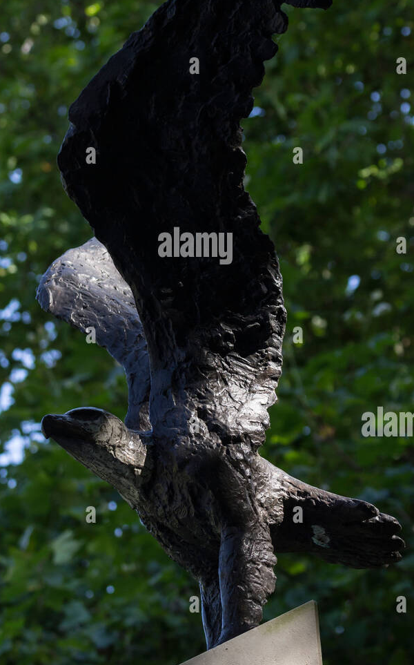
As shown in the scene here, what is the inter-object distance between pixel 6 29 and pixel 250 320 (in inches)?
285

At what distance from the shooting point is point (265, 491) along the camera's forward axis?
2.65 meters

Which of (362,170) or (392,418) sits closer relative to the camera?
(392,418)

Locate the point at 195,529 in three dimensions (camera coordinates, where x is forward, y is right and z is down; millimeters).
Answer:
(2651, -26, 452)

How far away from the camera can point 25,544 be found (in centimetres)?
664

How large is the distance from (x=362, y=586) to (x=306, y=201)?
2.30 m

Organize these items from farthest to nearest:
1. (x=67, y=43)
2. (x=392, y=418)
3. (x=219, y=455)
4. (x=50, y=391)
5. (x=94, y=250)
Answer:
(x=67, y=43) > (x=50, y=391) > (x=392, y=418) > (x=94, y=250) > (x=219, y=455)

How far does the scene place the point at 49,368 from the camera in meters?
7.72

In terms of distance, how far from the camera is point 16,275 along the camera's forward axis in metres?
7.86

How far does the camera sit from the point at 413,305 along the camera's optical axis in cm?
672

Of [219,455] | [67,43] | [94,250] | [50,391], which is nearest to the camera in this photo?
[219,455]

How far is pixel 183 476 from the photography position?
8.44 feet

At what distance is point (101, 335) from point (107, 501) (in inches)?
164

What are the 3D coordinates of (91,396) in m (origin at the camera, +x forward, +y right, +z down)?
(6.84, -0.69, 0.38)

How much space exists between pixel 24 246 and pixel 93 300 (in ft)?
15.8

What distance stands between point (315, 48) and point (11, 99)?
271 centimetres

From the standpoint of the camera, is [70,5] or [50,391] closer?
[50,391]

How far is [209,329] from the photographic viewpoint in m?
2.68

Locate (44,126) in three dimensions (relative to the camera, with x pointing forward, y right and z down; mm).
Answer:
(8649, -1243, -1577)

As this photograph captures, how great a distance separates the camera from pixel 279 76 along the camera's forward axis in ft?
24.2

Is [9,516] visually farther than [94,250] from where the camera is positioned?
Yes

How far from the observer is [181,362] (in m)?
2.67

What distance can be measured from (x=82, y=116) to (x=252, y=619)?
116cm
